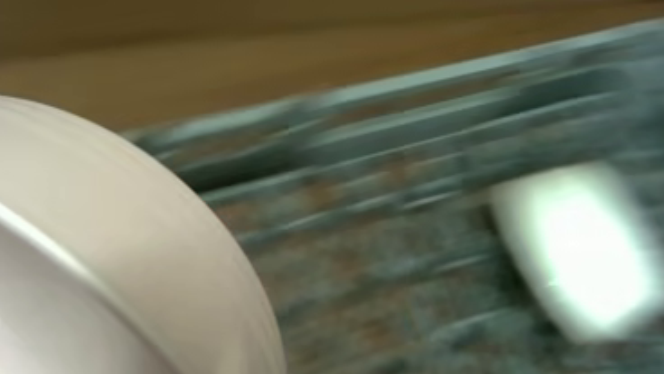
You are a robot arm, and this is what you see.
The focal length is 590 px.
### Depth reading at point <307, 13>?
About 49.6 centimeters.

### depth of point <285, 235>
About 40.6 centimeters.

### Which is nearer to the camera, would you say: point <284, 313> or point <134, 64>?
Point <284, 313>.

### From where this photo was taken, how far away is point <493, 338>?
About 41.3 centimeters.

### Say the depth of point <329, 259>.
About 40.8 centimeters.

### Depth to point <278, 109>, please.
About 35.6 centimeters.

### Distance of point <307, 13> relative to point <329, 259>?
About 21.5 centimeters.

